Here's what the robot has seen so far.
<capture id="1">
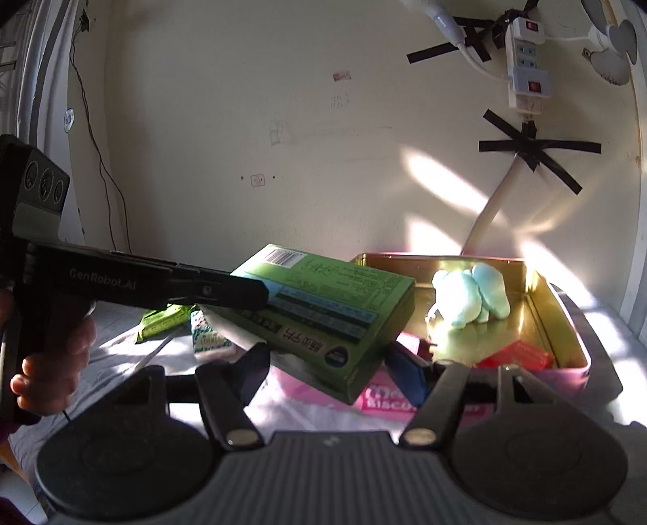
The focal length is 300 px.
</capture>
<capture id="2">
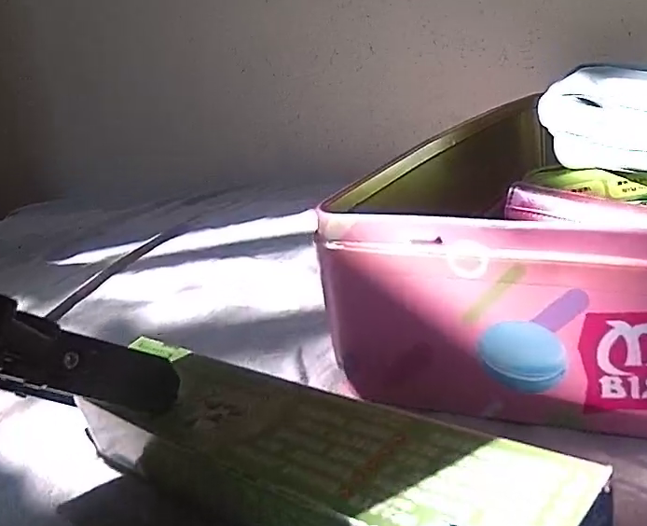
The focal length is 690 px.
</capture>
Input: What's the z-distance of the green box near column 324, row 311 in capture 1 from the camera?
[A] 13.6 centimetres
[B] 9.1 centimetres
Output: A
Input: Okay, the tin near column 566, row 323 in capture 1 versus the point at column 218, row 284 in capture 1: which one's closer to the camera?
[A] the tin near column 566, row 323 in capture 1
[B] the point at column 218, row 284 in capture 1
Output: B
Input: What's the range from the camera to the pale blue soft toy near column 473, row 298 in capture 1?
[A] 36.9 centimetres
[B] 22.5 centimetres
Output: A
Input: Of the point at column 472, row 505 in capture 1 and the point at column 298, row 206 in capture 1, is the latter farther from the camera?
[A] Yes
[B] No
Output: A
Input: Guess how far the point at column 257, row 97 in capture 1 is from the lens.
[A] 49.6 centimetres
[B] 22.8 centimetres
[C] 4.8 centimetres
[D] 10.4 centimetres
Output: A
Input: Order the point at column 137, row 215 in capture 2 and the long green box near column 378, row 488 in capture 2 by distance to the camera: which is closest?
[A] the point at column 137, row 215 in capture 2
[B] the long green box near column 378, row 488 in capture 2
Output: B
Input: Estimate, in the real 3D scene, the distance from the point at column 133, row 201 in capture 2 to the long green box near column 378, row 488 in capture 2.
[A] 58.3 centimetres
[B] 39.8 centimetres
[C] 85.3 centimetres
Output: A
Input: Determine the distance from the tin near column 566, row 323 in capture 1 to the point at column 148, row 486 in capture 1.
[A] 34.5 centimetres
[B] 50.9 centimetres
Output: A
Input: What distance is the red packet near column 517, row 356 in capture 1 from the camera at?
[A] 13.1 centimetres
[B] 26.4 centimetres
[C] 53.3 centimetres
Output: B
